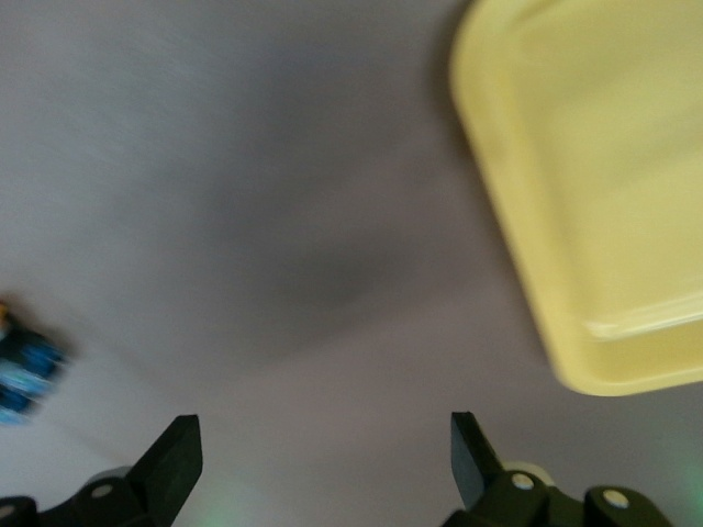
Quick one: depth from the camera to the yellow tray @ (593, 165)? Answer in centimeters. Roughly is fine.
22 cm
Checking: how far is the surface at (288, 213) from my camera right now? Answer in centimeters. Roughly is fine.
25 cm
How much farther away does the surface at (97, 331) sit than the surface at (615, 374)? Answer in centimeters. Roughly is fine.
5 cm
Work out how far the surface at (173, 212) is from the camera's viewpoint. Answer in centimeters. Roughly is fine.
26 cm
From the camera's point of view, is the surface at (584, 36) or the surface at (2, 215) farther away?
the surface at (2, 215)
